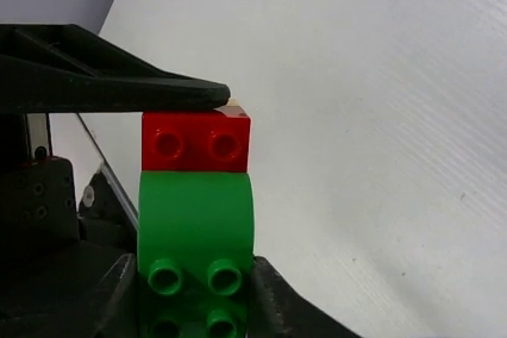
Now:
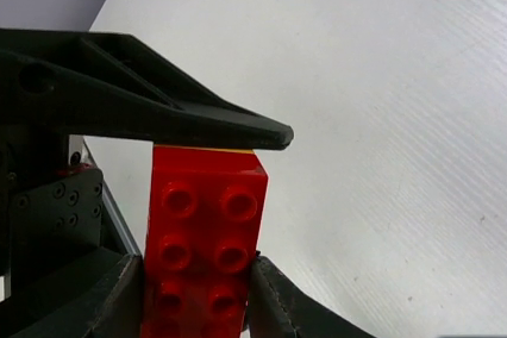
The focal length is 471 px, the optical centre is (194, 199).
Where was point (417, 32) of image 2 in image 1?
[393, 25]
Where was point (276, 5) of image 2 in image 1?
[264, 8]
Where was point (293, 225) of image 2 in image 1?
[294, 214]
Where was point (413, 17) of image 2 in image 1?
[389, 11]
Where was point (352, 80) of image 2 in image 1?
[338, 74]
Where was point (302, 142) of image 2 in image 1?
[297, 135]
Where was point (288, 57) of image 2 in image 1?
[279, 57]
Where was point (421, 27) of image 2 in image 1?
[397, 21]
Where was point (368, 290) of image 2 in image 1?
[365, 269]
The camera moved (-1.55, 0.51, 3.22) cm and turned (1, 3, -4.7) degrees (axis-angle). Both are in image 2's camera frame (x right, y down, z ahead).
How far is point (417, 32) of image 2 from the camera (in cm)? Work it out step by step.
Match in image 1: (393, 25)
Lens distortion: small
Corrected for the turn = (393, 25) rotated by (-1, -3, 4.7) degrees = (376, 53)
Parallax in x = 376 - 417 = -41 px
Pixels from centre = 376 - 194 = 182 px
Depth = (focal length × move right - pixels from centre × move ahead) / parallax = (471 × (-1.55) - 182 × 3.22) / (-41) = (-730.05 - 586.04) / (-41) = -1316.09 / (-41) = 32.1 cm
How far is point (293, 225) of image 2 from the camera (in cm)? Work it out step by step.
Match in image 1: (294, 214)
Lens distortion: small
Corrected for the turn = (294, 214) rotated by (-1, -3, 4.7) degrees = (267, 229)
Parallax in x = 267 - 293 = -26 px
Pixels from centre = 267 - 194 = 73 px
Depth = (focal length × move right - pixels from centre × move ahead) / parallax = (471 × (-1.55) - 73 × 3.22) / (-26) = (-730.05 - 235.06) / (-26) = -965.11 / (-26) = 37.1 cm
